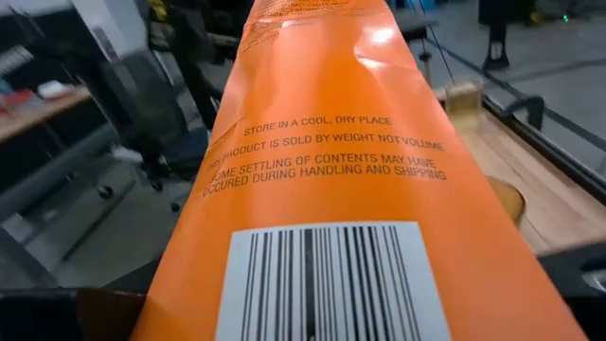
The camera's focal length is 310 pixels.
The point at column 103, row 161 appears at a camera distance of 8.3 feet.
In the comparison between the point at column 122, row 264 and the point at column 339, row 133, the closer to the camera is the point at column 339, row 133.
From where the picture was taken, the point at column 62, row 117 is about 7.4 feet away.
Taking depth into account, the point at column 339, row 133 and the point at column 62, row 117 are 9.3 feet apart.
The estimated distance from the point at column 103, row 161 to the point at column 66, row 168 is 1.7 feet.
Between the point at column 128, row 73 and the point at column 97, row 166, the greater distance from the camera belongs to the point at column 97, row 166.
